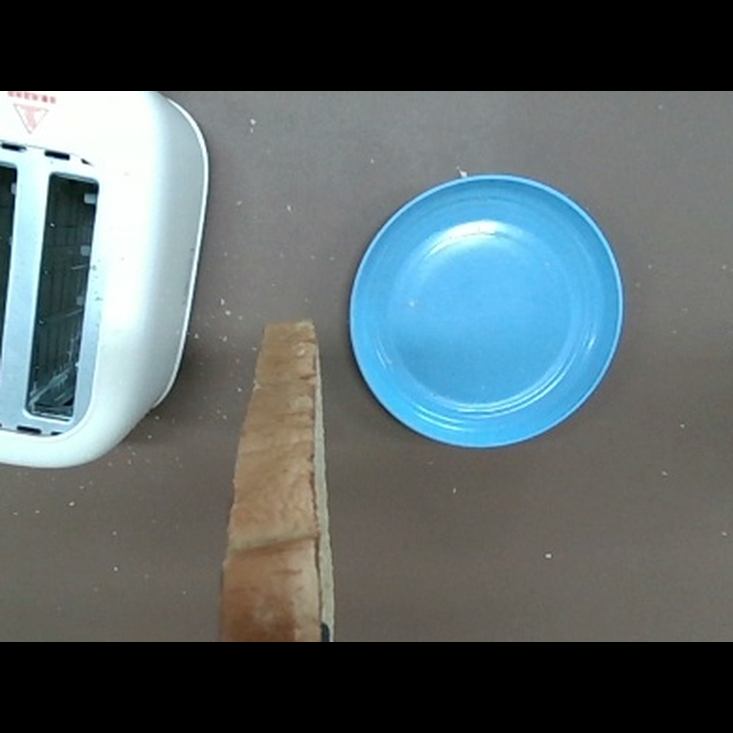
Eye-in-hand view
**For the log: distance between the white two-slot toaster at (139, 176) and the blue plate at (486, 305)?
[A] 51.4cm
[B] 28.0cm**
B

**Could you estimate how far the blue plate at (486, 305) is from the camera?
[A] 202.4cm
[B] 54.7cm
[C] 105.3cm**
B

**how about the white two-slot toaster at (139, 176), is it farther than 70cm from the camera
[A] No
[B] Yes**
A

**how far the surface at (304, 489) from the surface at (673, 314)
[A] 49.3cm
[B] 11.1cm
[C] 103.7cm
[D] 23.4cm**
A

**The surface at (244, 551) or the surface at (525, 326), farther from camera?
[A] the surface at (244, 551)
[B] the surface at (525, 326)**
B

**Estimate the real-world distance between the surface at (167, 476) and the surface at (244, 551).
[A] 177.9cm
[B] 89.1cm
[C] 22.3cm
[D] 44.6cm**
D

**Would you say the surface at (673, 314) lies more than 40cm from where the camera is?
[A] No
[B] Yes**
B

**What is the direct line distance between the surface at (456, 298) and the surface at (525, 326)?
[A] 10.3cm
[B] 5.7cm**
B

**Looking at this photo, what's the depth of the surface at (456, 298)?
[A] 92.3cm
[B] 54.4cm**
B

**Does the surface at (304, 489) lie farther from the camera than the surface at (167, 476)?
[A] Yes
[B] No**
B

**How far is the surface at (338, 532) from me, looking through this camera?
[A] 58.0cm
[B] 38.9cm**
A

